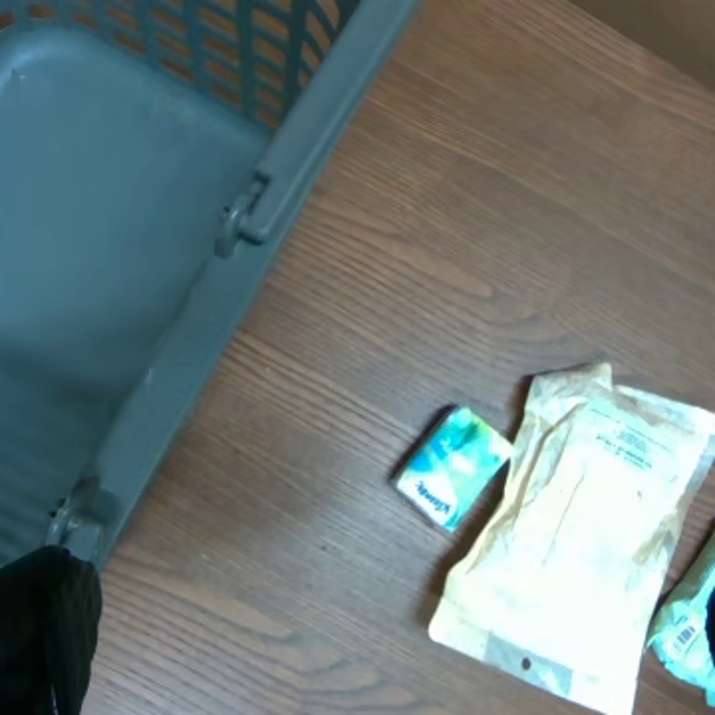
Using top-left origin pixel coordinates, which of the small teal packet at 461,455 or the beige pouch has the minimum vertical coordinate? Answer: The small teal packet.
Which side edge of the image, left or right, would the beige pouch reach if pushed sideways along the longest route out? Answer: Left.
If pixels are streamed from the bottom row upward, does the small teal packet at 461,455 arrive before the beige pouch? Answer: No.
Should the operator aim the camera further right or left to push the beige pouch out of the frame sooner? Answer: Left.
